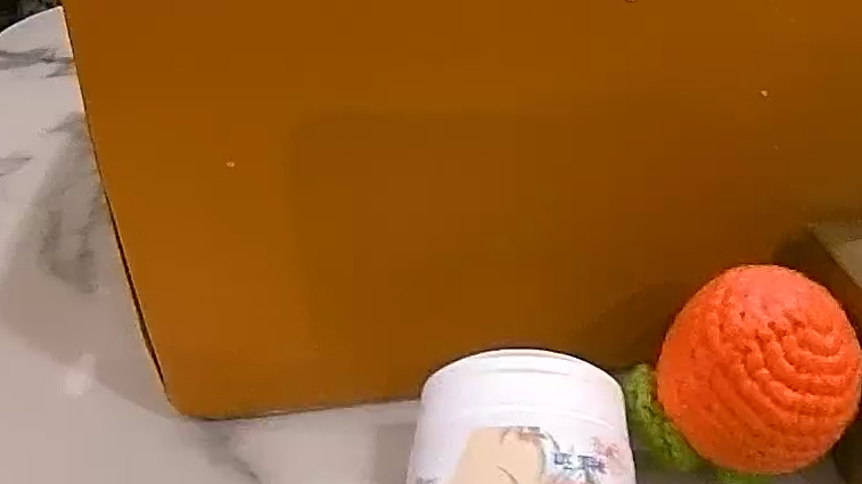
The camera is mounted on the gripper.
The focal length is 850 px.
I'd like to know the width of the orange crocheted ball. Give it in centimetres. 3.9 centimetres.
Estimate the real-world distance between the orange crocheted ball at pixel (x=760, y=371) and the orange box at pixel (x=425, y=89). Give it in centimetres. 7.9 centimetres.
